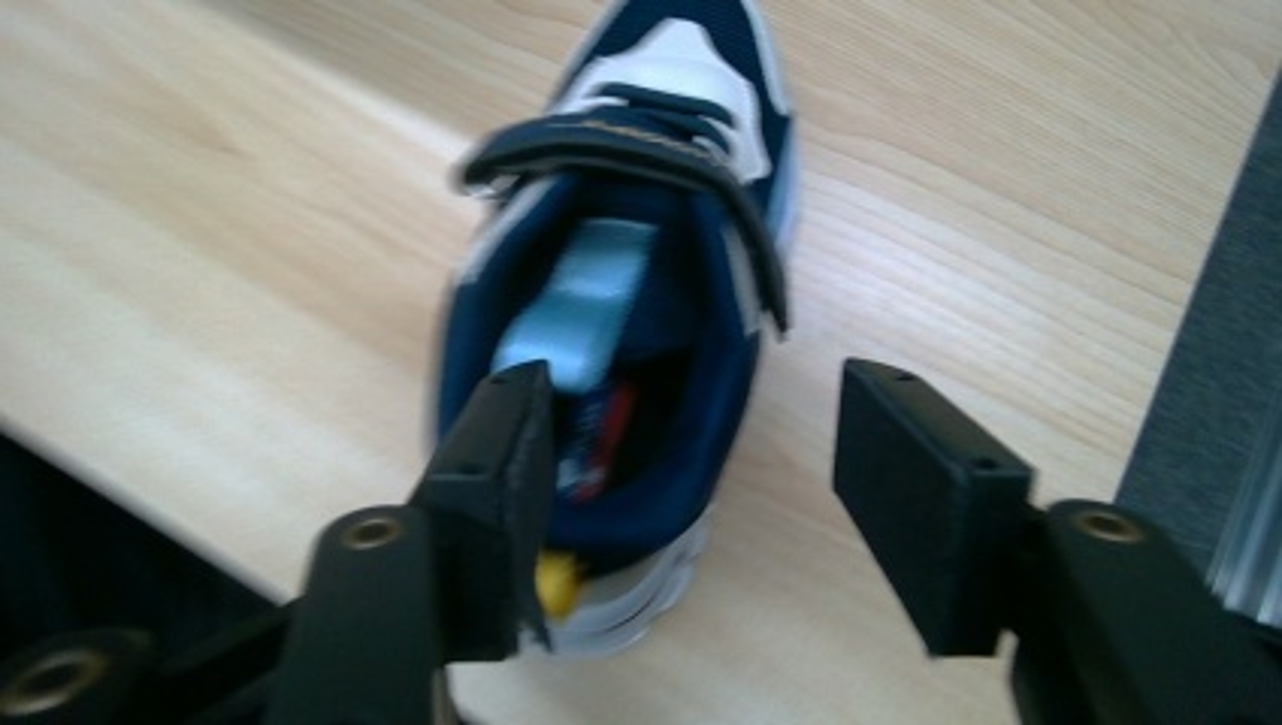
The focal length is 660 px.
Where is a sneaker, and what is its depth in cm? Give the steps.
Position in the image: (621, 279)
Edges: (452, 310), (760, 336)
Span in the image = √((760 - 452)² + (336 - 310)²) = 309 px
Physical span ≈ 7.2 cm
Depth = focal length · physical span / span in the image = 660 · 7.2 / 309 = 15.4 cm
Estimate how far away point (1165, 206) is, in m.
0.247
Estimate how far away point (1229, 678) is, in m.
0.049
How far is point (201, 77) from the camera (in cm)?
25.3
